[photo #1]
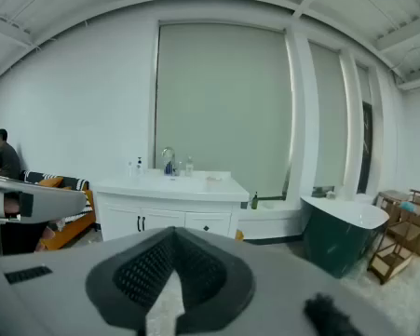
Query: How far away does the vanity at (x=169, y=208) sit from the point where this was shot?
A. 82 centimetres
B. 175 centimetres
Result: A
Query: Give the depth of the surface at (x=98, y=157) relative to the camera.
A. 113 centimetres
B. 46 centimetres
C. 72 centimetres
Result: A
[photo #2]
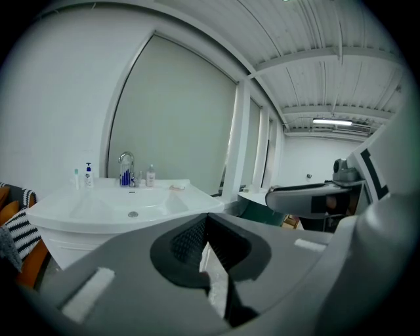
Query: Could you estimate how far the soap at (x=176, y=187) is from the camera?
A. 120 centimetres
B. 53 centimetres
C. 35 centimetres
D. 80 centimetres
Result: D
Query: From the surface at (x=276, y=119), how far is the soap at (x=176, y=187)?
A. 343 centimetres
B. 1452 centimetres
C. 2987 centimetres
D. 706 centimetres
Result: A
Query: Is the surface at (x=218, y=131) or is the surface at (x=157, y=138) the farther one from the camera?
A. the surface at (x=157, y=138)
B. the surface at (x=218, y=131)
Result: B
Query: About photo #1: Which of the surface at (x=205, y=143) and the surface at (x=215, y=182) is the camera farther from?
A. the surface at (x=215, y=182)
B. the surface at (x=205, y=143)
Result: B
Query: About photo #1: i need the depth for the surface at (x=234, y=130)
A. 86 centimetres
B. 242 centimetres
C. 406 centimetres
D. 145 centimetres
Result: D
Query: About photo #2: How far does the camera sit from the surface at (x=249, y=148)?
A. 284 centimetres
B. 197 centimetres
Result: B
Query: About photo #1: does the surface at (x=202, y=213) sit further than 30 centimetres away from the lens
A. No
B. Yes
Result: B
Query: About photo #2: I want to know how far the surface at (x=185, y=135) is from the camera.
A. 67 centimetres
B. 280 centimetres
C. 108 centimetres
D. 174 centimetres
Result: C
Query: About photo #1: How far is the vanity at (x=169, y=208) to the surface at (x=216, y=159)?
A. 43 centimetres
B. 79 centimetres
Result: B
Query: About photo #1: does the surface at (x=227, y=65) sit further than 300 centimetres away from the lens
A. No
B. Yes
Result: A
